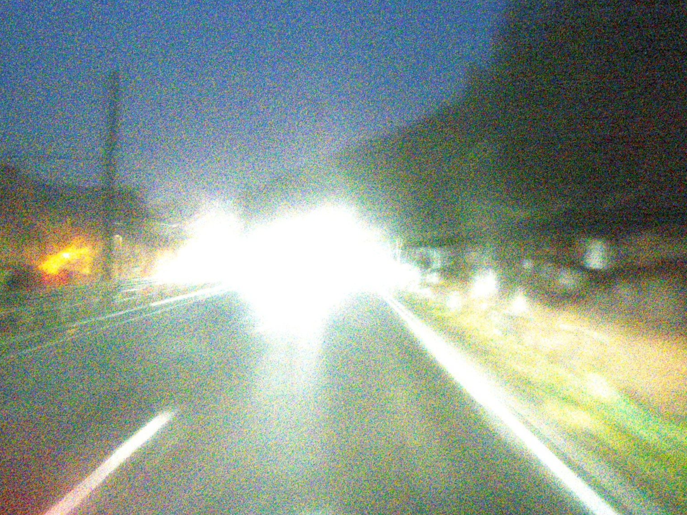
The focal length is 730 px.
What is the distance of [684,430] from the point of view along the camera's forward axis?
5.55 m

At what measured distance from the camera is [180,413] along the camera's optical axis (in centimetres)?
712

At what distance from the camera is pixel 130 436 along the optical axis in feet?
20.5

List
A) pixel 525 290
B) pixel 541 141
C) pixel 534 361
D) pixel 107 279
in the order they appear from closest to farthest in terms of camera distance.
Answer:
pixel 534 361
pixel 525 290
pixel 541 141
pixel 107 279

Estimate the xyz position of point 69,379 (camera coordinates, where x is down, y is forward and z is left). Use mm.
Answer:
(1424, 9017, 3356)

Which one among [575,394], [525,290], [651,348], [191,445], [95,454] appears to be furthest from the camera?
[525,290]

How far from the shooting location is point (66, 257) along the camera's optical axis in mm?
27899

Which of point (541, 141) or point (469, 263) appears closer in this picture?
point (469, 263)

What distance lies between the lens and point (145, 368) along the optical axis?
9.99 meters

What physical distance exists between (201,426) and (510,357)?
5.34 metres

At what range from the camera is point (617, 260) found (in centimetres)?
793

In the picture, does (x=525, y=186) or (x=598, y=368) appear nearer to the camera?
(x=598, y=368)

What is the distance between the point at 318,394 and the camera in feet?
27.1

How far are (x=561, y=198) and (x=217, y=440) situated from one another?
1957cm

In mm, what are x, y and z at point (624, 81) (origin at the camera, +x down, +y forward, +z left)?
(-4716, 20209, -7888)

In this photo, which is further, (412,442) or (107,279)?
(107,279)

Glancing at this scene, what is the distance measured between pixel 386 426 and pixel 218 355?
5136 mm

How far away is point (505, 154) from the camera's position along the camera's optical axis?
33.9 m

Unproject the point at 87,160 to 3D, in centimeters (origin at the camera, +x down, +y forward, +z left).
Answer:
(-414, 3287, 1142)

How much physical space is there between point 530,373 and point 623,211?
7661mm

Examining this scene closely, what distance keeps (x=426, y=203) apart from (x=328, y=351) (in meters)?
49.3

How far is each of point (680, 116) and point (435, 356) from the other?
8647 mm

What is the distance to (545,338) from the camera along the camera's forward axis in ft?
33.7
